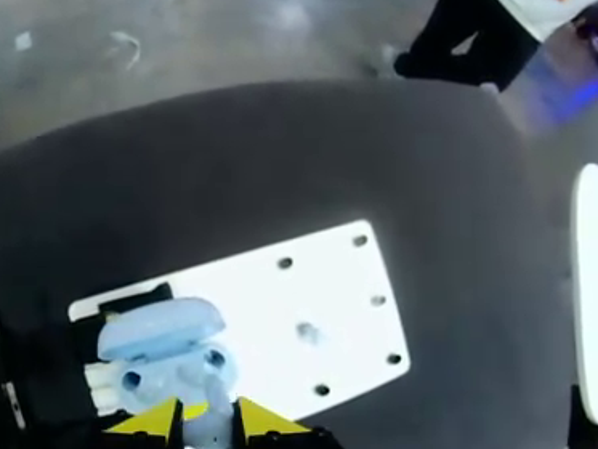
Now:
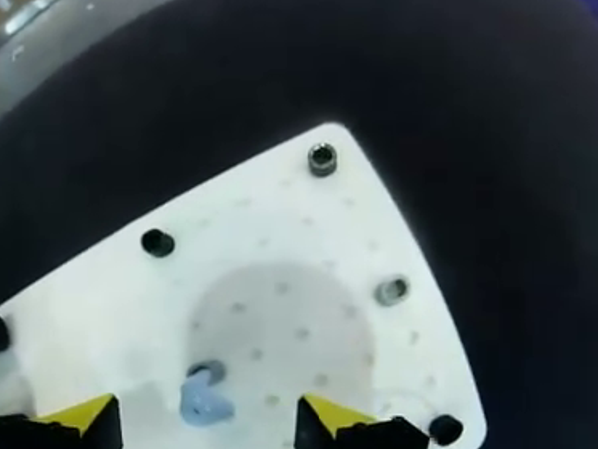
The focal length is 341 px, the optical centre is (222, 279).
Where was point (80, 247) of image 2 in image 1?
[227, 253]
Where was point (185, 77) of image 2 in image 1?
[292, 163]
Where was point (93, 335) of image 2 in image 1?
[241, 307]
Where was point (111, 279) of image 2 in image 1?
[255, 277]
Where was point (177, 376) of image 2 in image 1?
[291, 329]
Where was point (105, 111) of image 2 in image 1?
[237, 164]
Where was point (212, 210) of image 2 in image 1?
[311, 252]
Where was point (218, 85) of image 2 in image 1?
[312, 178]
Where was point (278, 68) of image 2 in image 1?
[342, 178]
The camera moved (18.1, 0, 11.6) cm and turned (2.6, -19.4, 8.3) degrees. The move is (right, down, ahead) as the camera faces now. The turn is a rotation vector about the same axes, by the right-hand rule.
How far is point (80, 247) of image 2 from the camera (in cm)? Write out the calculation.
Same point in image 1: (227, 253)
Lens distortion: too large to triangulate
Estimated depth ≈ 17.3 cm
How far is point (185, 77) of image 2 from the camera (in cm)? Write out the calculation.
Same point in image 1: (292, 163)
Lens distortion: too large to triangulate
Estimated depth ≈ 17.5 cm
